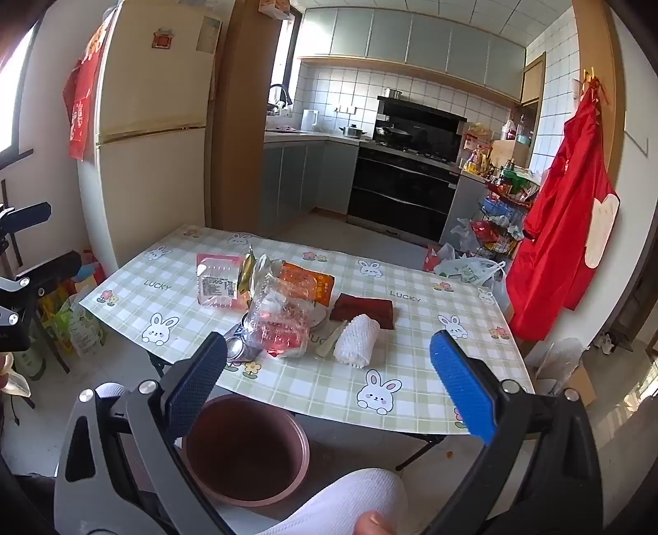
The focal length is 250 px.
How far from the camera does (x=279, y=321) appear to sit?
0.424 m

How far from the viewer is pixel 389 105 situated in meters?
2.168

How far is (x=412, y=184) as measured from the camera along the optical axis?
2072mm

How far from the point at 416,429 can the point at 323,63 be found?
3.067 metres

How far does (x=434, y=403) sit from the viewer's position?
413 millimetres

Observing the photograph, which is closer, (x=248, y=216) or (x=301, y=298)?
(x=301, y=298)

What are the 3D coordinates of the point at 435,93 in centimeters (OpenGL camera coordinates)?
(110.1, 176.8, -202.4)

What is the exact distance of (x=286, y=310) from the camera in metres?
0.443

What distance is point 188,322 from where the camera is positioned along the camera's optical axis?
0.498m

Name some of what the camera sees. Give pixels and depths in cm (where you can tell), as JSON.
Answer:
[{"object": "orange packet", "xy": [306, 286], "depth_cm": 49.4}, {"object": "dark red packet", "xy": [364, 311]}, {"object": "white foam net", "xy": [357, 340]}, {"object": "cream fridge", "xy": [152, 124], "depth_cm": 59.9}, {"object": "crumpled clear bag", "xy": [281, 325]}, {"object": "checked bunny tablecloth", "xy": [411, 387], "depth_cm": 44.7}]

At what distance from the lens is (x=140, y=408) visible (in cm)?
5.5

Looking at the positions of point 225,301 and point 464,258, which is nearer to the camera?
point 225,301

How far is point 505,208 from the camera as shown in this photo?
1.318 m

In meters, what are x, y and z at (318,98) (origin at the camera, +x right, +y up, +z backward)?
(-0.128, 1.899, -2.473)

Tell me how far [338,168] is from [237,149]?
4.475ft

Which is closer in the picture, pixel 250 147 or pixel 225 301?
pixel 225 301

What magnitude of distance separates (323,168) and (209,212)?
4.810ft

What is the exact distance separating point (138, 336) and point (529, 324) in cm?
118.7
